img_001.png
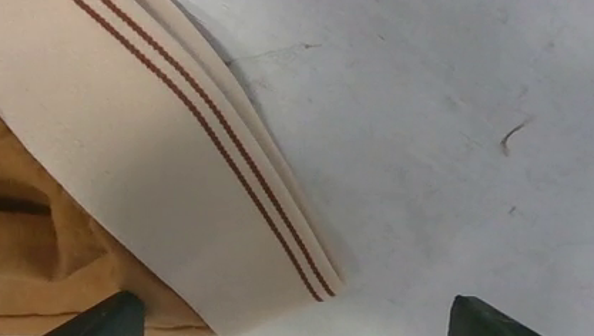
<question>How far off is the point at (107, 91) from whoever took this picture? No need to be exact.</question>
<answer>Around 14 centimeters</answer>
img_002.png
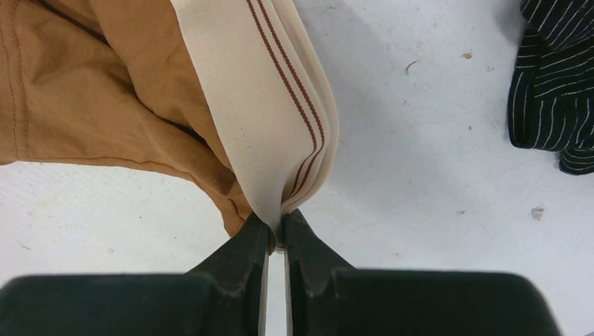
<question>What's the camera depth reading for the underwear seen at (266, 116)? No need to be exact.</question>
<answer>Around 13 centimeters</answer>
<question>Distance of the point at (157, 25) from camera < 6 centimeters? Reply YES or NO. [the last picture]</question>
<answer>NO</answer>
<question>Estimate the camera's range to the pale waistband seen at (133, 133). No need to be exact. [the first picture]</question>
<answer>Around 14 centimeters</answer>
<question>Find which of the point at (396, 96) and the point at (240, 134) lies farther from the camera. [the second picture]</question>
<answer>The point at (396, 96)</answer>
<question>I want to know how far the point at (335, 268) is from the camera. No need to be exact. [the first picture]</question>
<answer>Around 16 centimeters</answer>
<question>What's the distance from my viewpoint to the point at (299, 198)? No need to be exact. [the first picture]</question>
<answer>Around 15 centimeters</answer>
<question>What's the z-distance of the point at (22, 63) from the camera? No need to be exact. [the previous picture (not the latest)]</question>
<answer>Around 13 centimeters</answer>
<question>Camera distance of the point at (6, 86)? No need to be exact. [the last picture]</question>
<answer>Around 15 centimeters</answer>
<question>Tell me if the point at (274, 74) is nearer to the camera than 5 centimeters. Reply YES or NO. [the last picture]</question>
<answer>NO</answer>
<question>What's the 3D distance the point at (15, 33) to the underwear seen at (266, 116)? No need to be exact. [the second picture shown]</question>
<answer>Around 11 centimeters</answer>
